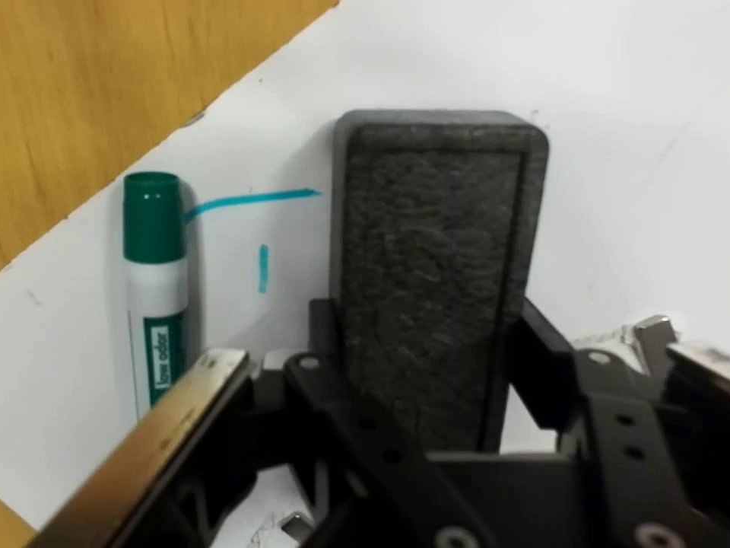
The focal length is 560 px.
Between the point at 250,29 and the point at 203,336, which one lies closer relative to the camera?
the point at 250,29

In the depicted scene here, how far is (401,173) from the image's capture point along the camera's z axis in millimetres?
134

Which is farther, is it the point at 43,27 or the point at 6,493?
the point at 6,493

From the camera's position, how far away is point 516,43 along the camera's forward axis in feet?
0.519

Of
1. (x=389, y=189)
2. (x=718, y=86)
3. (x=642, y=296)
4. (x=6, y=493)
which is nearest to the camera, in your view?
(x=389, y=189)

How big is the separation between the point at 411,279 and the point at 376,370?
0.027m

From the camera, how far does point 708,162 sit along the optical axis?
0.172 metres

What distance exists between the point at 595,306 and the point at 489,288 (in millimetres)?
60

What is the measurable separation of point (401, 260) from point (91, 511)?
89mm

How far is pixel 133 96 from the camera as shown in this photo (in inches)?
6.27

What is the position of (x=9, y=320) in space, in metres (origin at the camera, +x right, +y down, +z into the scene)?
(-0.121, 0.016, 0.182)

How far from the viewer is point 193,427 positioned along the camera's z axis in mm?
97

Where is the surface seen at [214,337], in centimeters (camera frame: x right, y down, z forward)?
(-5.1, 2.2, 18.7)

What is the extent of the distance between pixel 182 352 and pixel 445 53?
11.9 cm

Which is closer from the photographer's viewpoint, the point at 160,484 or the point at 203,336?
the point at 160,484

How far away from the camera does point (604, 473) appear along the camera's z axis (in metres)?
0.083

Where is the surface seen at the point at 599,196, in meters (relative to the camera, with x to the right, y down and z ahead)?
(0.071, -0.023, 0.175)

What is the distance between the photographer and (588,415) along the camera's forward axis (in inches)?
3.93

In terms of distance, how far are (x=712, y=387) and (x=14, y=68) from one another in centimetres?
19.3

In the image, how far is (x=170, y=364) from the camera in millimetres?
170

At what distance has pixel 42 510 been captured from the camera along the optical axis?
0.212m

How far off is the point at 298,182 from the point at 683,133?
0.371 feet

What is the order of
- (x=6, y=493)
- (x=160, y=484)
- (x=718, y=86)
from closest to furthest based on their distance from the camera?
(x=160, y=484) < (x=718, y=86) < (x=6, y=493)
